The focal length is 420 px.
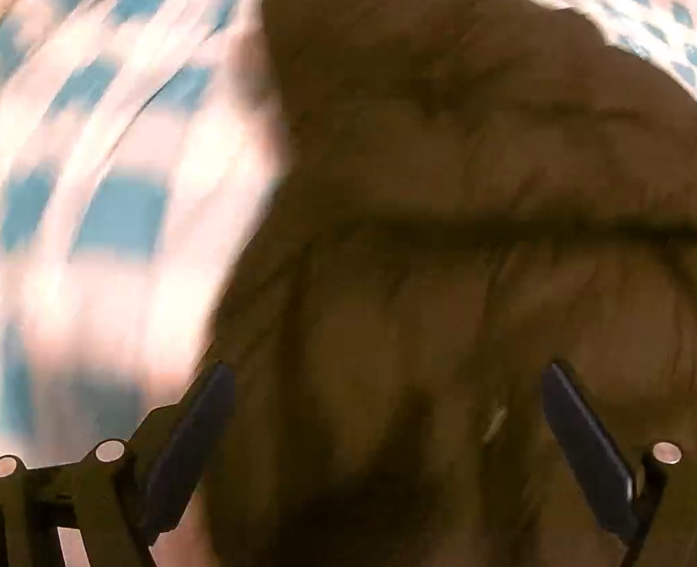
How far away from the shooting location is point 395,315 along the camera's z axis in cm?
18.2

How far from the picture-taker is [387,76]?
22.7cm

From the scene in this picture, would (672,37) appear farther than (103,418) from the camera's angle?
Yes

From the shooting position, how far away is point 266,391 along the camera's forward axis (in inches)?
6.61

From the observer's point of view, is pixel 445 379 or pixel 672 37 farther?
pixel 672 37

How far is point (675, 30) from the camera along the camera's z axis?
509 millimetres

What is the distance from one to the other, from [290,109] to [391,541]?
208 millimetres

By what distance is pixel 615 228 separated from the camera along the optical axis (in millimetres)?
211

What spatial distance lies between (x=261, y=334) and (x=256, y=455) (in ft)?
0.166

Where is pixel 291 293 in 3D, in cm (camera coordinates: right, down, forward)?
(-2.5, 0.4, 18.3)

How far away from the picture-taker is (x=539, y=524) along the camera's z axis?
0.150m

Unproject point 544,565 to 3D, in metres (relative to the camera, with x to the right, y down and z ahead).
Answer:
(0.083, 0.127, 0.142)

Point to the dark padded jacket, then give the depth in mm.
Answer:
(491,215), 197 mm

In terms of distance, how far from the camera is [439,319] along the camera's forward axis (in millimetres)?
183

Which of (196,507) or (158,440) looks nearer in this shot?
(158,440)

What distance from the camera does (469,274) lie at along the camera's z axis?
19.0 cm

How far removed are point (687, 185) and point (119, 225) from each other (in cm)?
36.4

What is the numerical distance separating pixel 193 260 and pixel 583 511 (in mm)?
225

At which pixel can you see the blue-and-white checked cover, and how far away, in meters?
[67,161], 0.206 meters
